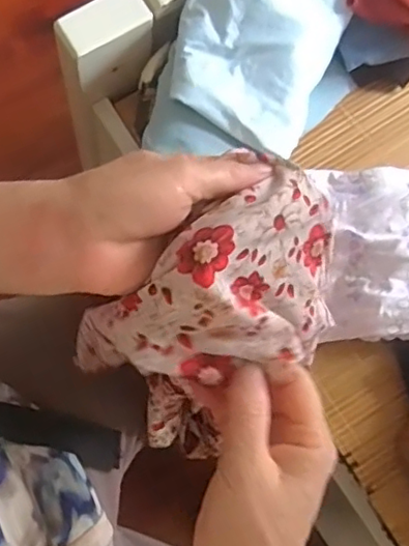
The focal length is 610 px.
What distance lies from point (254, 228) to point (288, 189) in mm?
33

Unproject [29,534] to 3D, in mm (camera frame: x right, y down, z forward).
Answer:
(-104, 154, 354)

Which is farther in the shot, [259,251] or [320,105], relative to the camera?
[320,105]

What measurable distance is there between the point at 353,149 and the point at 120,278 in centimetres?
47.0

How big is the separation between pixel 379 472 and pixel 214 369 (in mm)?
393

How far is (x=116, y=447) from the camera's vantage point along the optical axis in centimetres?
52.0

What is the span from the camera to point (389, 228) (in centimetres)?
66.9

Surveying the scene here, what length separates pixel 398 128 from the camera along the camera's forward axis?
719mm

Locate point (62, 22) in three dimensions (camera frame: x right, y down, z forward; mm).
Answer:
(-150, -264, 628)

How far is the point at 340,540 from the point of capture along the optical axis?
3.729 ft

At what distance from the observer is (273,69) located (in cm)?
63.5

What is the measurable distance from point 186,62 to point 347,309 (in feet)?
1.008

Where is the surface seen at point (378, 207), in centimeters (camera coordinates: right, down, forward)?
(18.2, -7.0, 67.6)

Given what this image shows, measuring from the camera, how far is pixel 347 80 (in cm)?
70.0

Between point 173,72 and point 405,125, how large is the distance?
0.899ft

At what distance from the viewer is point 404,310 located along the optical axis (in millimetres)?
642

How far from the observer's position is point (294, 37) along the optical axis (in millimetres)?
633

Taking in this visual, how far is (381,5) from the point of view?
25.18 inches

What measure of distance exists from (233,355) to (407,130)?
0.481 metres
